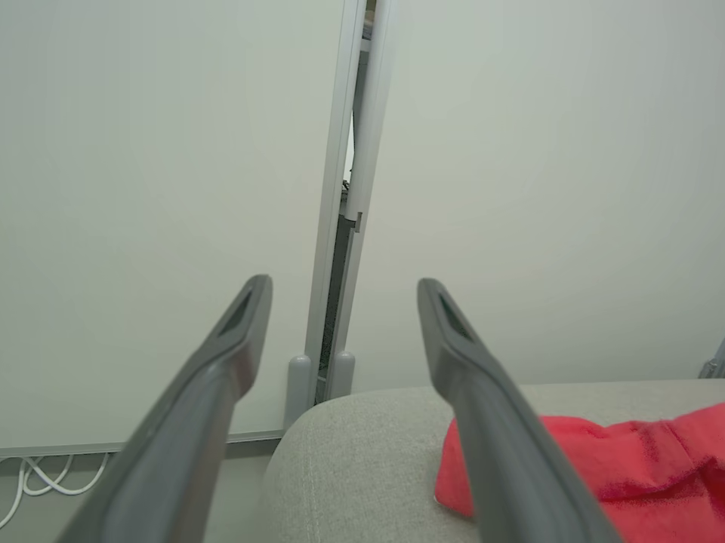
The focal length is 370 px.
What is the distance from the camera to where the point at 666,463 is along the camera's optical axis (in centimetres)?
19.3

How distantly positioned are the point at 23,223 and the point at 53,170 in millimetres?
82

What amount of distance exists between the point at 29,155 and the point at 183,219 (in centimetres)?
19.3

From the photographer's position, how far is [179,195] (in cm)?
49.6

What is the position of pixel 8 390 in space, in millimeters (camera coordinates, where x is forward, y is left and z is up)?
(512, 528, -178)

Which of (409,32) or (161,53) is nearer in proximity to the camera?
(161,53)

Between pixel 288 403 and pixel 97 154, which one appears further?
pixel 288 403

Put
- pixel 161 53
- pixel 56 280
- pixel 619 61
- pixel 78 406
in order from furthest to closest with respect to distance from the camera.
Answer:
pixel 619 61 > pixel 78 406 > pixel 56 280 > pixel 161 53

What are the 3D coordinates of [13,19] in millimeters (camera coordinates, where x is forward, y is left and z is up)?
(376, 394, 286)

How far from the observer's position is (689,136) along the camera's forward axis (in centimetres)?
72.3

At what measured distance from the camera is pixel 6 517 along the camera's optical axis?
51.4cm

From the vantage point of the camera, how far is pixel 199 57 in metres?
0.448

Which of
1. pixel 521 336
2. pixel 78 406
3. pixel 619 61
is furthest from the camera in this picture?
pixel 521 336

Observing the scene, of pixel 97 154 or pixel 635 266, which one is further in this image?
pixel 635 266

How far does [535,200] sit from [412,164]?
25.3 cm

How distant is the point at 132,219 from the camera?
1.600 ft

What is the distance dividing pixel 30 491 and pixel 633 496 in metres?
0.815

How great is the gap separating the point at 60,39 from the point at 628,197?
3.100 ft

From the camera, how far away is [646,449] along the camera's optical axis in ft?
0.672

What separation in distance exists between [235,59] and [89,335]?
443mm

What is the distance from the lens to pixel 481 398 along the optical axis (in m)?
0.072

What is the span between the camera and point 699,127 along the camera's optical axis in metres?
0.721

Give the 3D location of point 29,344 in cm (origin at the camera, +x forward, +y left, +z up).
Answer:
(50.0, 47.9, -10.5)
